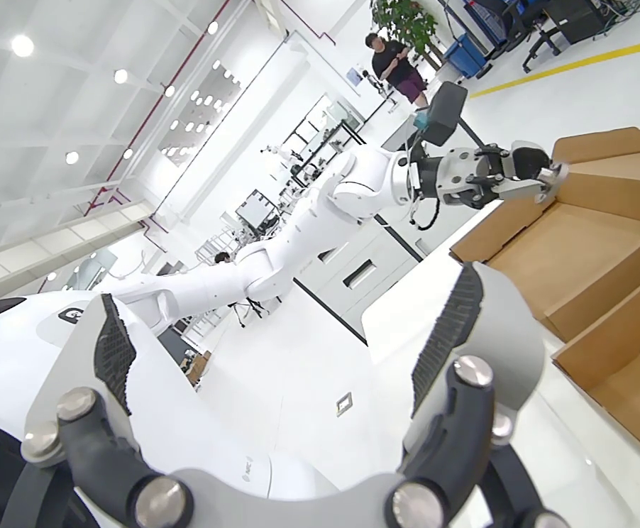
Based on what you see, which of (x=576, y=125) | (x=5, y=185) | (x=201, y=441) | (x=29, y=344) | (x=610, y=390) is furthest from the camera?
(x=5, y=185)

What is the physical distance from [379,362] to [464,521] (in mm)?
384

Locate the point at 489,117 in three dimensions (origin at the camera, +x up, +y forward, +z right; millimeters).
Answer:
(1478, 3558, 1694)

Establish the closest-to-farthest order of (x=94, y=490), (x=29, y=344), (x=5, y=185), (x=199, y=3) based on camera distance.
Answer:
(x=94, y=490) → (x=29, y=344) → (x=5, y=185) → (x=199, y=3)

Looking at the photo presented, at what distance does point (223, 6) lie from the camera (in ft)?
17.200

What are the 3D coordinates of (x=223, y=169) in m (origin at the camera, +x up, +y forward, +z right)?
(1.553, 5.606, -1.669)

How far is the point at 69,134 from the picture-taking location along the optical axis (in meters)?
4.279

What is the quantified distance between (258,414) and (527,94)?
12.525 feet

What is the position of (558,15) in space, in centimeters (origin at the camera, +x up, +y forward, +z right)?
(223.9, 309.6, 215.1)

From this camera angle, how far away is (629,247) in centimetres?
47.6

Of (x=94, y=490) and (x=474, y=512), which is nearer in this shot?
(x=94, y=490)

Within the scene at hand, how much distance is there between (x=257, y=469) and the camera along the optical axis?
45.5 centimetres

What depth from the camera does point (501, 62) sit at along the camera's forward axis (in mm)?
4418

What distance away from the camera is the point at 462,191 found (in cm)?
45.1

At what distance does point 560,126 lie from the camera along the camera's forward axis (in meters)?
2.376

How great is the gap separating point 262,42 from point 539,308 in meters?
6.298

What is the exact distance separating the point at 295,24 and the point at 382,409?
628.4 centimetres

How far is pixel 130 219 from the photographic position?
18.101 ft

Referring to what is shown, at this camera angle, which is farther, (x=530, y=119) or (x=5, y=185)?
(x=5, y=185)

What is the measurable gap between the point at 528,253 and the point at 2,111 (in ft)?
16.126

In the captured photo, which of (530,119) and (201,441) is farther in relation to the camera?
(530,119)

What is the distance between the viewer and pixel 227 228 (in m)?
5.359

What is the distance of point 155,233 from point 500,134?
201.83 inches
